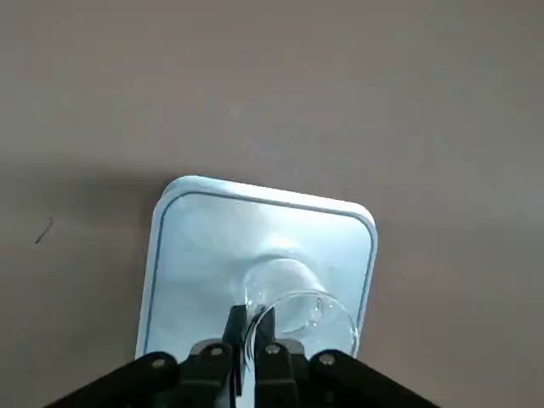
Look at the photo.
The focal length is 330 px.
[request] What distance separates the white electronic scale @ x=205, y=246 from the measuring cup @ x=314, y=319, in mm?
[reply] 83 millimeters
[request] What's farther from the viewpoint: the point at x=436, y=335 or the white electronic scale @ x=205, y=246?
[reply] the point at x=436, y=335
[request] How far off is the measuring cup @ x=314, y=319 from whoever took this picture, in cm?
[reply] 21.0 centimeters
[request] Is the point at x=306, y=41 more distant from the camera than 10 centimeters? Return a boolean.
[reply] true
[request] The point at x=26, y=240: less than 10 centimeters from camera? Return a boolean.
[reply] false
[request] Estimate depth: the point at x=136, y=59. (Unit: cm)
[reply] 21.6 centimeters
